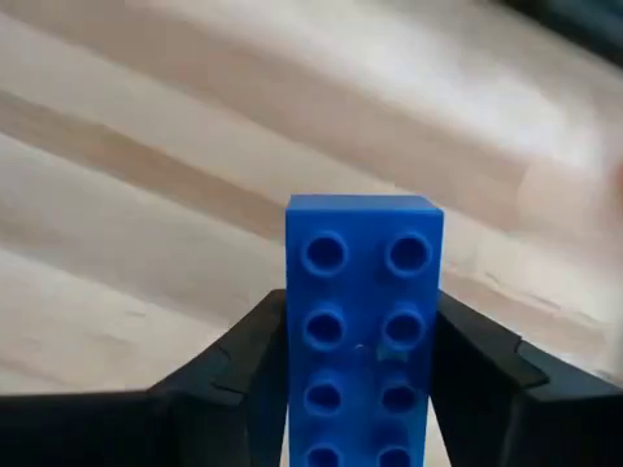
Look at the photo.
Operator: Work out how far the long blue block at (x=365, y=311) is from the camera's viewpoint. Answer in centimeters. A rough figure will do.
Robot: 8
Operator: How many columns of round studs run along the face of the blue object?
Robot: There are two columns of studs.
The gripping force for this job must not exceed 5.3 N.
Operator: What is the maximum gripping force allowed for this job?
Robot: The maximum gripping force allowed is 5.3 N.
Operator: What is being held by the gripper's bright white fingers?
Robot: The gripper's fingers are black, not white, and they are holding a blue studded object.
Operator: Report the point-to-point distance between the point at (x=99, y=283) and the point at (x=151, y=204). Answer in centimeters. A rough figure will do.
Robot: 4
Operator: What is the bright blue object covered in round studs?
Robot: It is a toy building brick.
